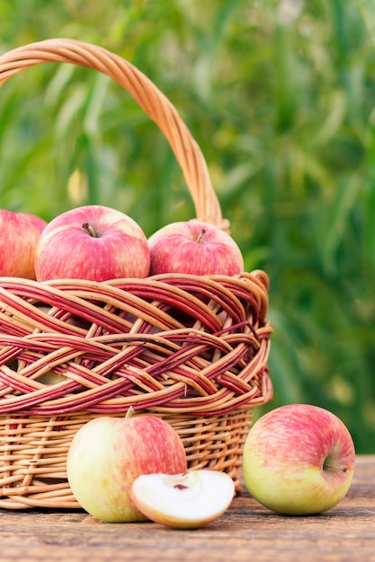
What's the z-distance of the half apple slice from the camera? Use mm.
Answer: 747
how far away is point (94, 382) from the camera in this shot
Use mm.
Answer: 790
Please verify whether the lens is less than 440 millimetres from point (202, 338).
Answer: Nope
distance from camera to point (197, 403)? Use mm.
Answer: 815
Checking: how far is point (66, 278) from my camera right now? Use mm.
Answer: 803
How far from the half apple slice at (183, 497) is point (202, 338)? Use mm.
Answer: 120
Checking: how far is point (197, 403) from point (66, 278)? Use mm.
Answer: 125
